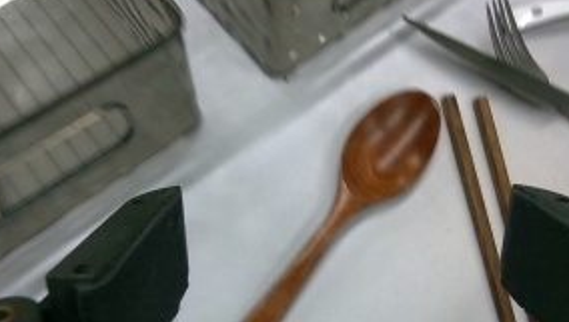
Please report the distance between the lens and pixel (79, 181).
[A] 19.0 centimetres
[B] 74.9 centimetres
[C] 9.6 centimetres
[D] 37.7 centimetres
A
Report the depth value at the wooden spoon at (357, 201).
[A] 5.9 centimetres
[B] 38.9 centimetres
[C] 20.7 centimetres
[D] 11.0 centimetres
C
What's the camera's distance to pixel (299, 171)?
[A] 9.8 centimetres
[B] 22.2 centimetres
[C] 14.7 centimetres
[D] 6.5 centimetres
B
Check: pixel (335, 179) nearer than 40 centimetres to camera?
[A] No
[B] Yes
B
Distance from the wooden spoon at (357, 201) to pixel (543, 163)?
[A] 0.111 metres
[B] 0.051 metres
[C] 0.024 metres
A
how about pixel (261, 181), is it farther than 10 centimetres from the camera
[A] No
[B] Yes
B
